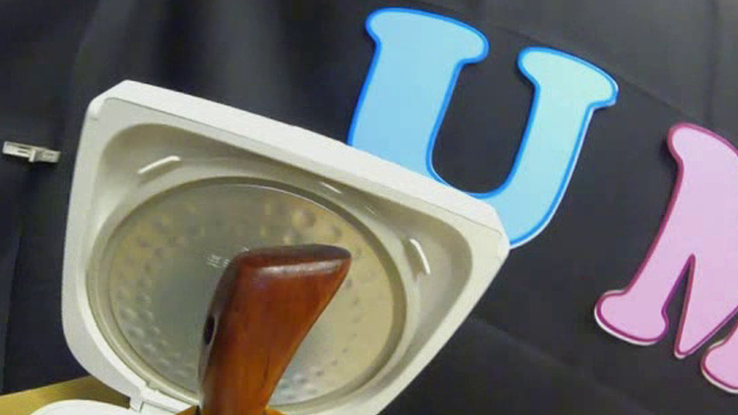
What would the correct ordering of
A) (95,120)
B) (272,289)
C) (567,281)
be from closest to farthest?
(272,289) < (95,120) < (567,281)

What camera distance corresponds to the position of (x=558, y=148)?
511mm

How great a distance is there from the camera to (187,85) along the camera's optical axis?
24.25 inches

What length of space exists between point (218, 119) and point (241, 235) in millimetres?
65

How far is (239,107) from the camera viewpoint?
610 mm

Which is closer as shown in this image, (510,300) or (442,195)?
(442,195)

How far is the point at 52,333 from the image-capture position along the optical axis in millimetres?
629

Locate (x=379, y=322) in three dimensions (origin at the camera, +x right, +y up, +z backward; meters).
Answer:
(0.008, -0.069, -0.227)

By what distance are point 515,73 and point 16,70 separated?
854 mm

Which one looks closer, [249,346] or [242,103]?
[249,346]

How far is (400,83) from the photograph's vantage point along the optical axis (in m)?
0.562

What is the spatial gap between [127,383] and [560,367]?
50.0 centimetres

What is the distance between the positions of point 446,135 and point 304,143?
391mm

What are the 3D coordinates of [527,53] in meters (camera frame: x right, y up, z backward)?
(0.227, 0.224, -0.521)

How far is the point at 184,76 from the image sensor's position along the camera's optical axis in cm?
61.5

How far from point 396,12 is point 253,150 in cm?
48.8

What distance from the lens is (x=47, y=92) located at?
613mm

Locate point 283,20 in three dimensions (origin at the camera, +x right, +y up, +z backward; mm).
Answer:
(-113, 325, -599)

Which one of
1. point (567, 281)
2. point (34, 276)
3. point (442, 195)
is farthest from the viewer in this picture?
point (34, 276)

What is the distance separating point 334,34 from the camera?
1.946ft

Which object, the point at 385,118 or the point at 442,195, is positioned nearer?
the point at 442,195

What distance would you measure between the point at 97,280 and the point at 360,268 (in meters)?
0.140

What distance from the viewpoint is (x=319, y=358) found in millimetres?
232
